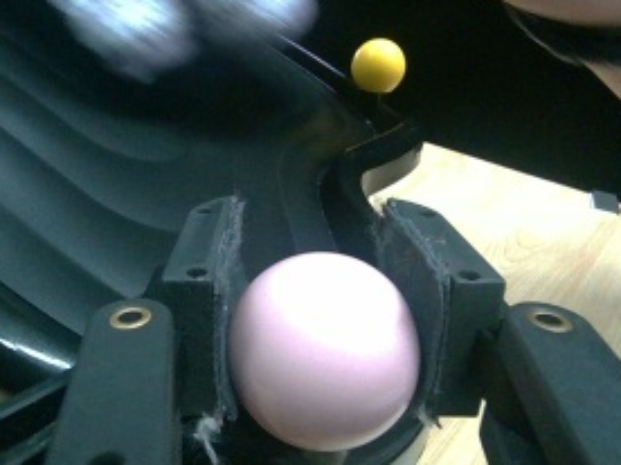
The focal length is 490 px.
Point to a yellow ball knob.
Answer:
[376, 64]

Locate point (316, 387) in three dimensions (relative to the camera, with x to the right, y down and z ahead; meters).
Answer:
(0.001, 0.023, 0.074)

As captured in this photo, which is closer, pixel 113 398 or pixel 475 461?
pixel 113 398

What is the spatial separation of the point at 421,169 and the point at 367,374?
46.8 centimetres

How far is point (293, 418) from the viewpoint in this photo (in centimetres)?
7.4

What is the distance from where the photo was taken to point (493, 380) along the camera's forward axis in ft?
0.249

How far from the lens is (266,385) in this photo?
0.076 m

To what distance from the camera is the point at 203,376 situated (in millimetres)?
76

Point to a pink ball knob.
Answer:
(322, 349)

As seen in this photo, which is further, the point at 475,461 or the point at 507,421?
the point at 475,461

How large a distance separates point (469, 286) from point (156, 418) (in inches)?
1.95

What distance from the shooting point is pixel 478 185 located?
0.504 m

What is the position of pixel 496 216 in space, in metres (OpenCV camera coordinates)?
(0.162, -0.014, 0.446)

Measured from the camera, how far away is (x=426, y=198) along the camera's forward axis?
46.0 cm

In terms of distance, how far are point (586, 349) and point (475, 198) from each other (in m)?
0.425

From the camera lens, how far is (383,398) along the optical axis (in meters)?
0.077

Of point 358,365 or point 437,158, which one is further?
point 437,158

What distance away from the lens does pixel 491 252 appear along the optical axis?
15.32 inches
